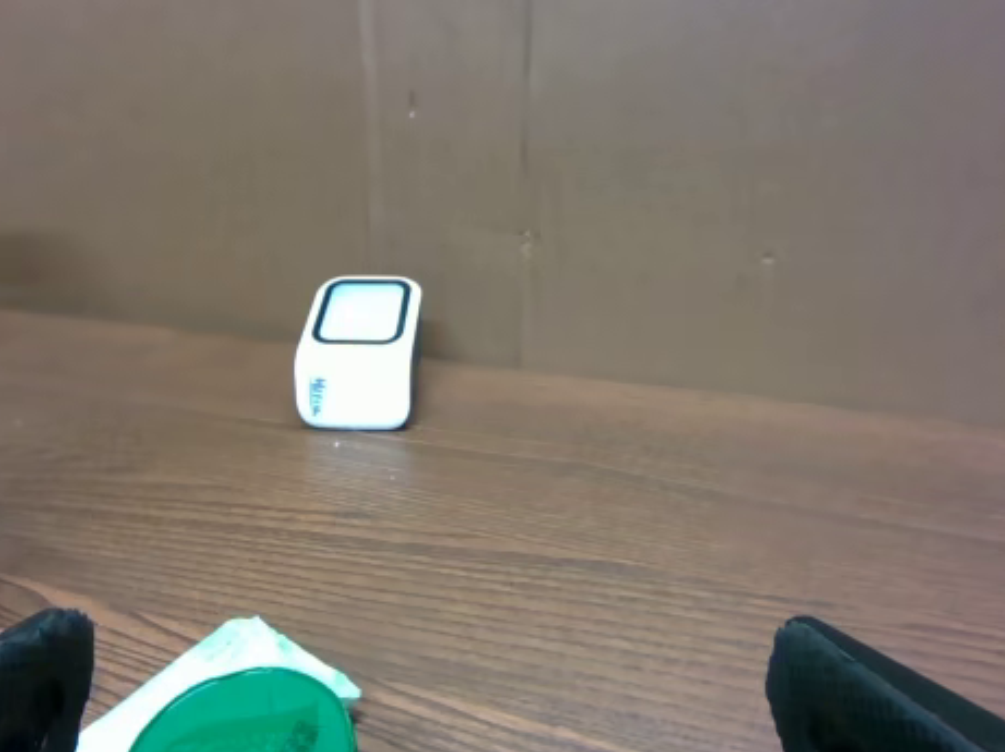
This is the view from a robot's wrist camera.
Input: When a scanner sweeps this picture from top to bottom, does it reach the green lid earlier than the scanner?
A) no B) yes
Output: A
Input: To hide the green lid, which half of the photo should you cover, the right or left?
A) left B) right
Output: A
